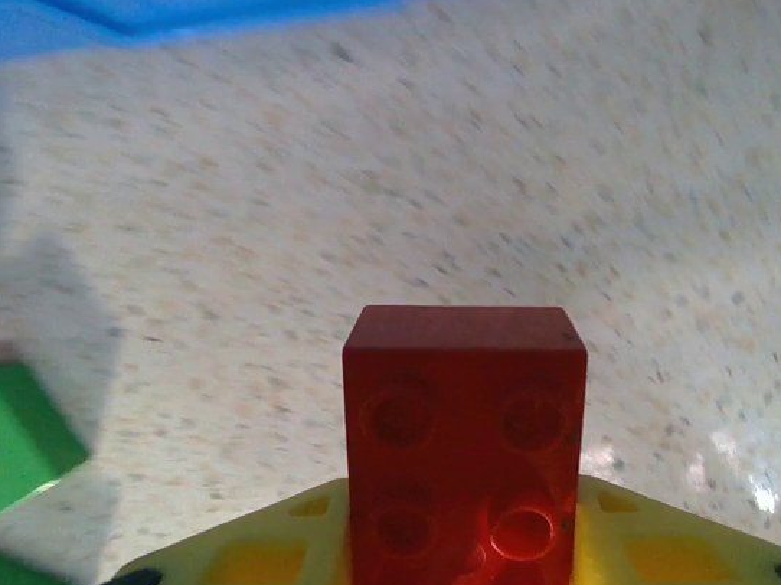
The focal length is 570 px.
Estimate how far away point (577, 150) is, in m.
0.157
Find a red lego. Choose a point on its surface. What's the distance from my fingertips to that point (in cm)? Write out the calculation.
Where the fingertips would meet: at (463, 509), depth ≈ 9.3 cm
Red lego: at (463, 398), depth ≈ 7.6 cm
Ahead = object depth − fingertip depth = 7.6 − 9.3 = -1.7 cm
Right of the fingertips ≈ 0.0 cm
Down from the fingertips ≈ -2.1 cm
Straight-line distance = √(ahead² + right² + down²) = √((-1.7)² + 0.0² + (-2.1)²) = 2.7 cm
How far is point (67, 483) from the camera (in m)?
0.186
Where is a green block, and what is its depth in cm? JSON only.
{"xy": [35, 445], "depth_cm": 16.9}
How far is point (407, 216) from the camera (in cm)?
16.3
